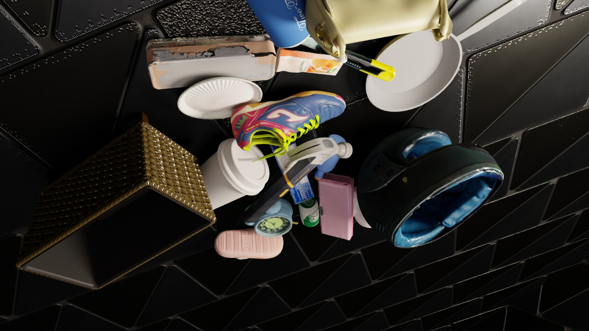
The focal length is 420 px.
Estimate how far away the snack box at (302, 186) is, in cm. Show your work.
Opposite edges: (274, 146), (298, 203)
Real size parallel to the image plane ≈ 14.8 cm
Apparent size = √((298 - 274)² + (203 - 146)²) = 62 px
Depth = focal length · real size / apparent size = 420 · 14.8 / 62 = 100.3 cm
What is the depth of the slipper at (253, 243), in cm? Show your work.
Opposite edges: (214, 244), (283, 243)
Real size parallel to the image plane ≈ 19.7 cm
Apparent size = √((283 - 214)² + (244 - 243)²) = 69 px
Depth = focal length · real size / apparent size = 420 · 19.7 / 69 = 119.9 cm
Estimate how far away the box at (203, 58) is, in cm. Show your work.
Opposite edges: (147, 65), (276, 54)
Real size parallel to the image plane ≈ 22.3 cm
Apparent size = √((276 - 147)² + (65 - 54)²) = 129 px
Depth = focal length · real size / apparent size = 420 · 22.3 / 129 = 72.6 cm
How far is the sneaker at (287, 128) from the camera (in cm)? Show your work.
Opposite edges: (233, 135), (344, 110)
Real size parallel to the image plane ≈ 22.9 cm
Apparent size = √((344 - 233)² + (135 - 110)²) = 114 px
Depth = focal length · real size / apparent size = 420 · 22.9 / 114 = 84.4 cm
